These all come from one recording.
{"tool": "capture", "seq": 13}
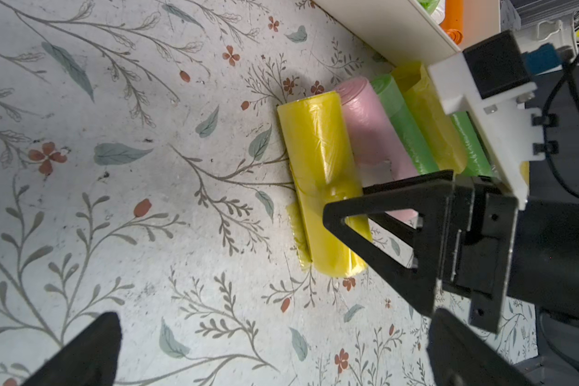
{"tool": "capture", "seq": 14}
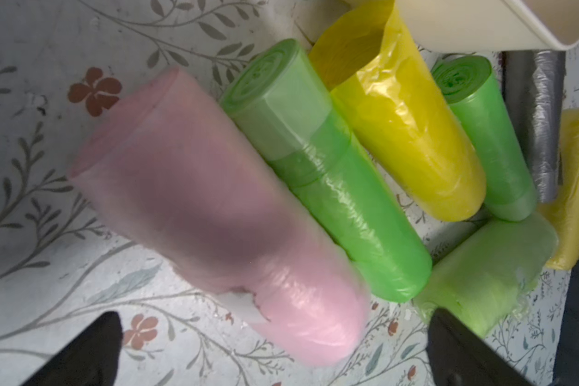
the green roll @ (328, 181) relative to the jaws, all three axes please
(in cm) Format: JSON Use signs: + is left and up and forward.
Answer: {"left_cm": -2.4, "up_cm": 1.9, "forward_cm": 4.8}
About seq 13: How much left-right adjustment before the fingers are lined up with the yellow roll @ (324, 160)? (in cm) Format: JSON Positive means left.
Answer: {"left_cm": -3.8}
